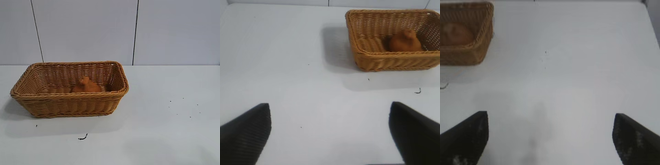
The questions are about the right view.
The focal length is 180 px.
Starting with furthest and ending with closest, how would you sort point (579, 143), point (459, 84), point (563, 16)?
point (563, 16) → point (459, 84) → point (579, 143)

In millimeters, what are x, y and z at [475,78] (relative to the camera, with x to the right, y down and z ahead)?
(-207, 0, 483)

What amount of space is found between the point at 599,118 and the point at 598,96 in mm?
62

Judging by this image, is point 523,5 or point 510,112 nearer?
point 510,112

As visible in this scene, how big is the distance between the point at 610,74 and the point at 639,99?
0.101m

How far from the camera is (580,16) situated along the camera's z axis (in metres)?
0.686

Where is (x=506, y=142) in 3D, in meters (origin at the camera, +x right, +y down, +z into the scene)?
(-0.092, 0.130, 0.362)

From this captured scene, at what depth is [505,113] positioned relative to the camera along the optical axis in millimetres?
413

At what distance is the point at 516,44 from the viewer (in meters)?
0.587

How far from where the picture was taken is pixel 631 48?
1.849ft

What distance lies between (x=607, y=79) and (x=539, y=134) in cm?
24.0

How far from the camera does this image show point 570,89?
0.463 meters

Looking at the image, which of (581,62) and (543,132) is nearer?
(543,132)

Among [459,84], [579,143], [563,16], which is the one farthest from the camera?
[563,16]

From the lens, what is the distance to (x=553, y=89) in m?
0.464

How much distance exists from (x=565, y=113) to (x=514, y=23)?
423mm

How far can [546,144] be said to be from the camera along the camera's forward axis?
35.7 centimetres

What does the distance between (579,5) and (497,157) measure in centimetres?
63.0

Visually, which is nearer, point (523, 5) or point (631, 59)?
point (631, 59)

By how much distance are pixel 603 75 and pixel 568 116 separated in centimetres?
17.0

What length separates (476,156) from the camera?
10.4 cm

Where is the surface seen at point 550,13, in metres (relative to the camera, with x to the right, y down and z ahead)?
(-0.005, -0.257, 0.702)

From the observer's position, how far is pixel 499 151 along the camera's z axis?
34.9 cm
